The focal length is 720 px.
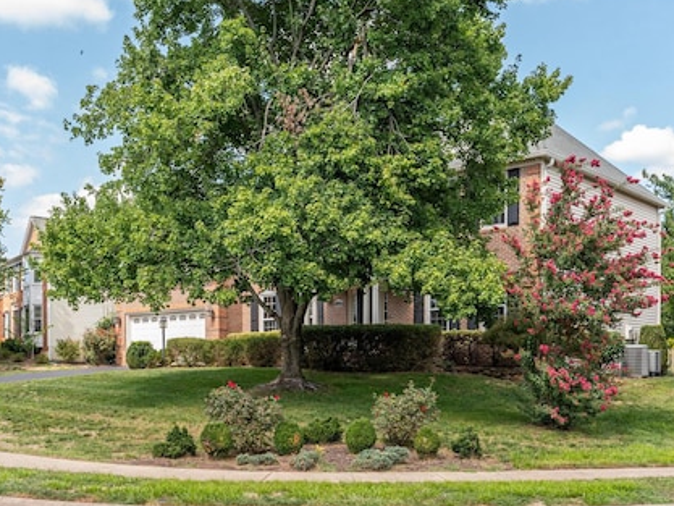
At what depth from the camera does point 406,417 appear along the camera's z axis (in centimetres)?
1165

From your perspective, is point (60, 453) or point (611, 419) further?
point (611, 419)

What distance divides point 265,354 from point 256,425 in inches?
602

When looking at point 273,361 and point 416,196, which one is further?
point 273,361

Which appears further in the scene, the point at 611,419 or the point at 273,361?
the point at 273,361

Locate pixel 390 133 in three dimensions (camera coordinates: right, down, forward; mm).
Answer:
(1214, -2732, 16698)

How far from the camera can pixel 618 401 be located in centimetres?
1931

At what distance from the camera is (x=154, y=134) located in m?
15.8

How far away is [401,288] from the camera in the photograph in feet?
51.7

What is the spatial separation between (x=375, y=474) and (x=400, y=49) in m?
10.4

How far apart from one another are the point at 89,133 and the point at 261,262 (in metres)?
6.76

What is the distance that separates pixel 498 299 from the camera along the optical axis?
14.3 metres

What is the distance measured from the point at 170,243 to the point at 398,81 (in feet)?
20.0

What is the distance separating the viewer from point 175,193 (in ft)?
56.4

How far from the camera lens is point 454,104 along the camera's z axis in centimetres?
1651

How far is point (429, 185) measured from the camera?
16654 mm

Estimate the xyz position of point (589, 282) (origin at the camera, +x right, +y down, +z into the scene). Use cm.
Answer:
(483, 56, 1402)

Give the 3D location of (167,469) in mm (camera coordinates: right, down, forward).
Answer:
(-2441, 3114, 10249)

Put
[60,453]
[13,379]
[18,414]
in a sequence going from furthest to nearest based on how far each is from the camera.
[13,379] → [18,414] → [60,453]

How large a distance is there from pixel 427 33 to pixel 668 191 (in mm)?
13187

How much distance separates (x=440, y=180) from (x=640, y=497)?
9.07 metres

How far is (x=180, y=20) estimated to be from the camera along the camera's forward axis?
18.9 m

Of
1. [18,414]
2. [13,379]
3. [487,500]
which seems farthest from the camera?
[13,379]
